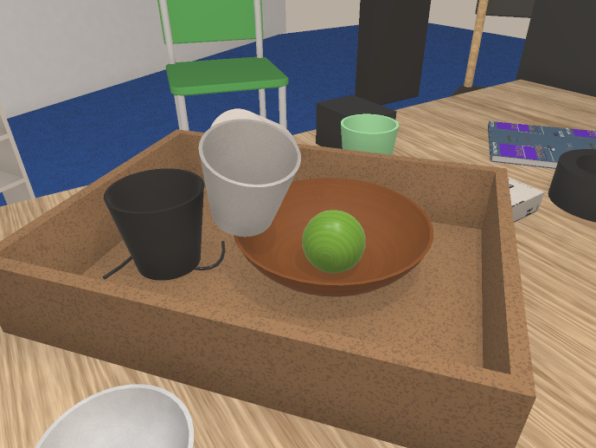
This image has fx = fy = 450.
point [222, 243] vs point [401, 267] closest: Point [401, 267]
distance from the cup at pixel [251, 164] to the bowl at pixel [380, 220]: 155 mm
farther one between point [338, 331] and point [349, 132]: Point [349, 132]
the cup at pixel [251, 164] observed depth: 436 mm
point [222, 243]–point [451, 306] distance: 240 mm
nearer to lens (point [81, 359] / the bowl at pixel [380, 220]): Point [81, 359]
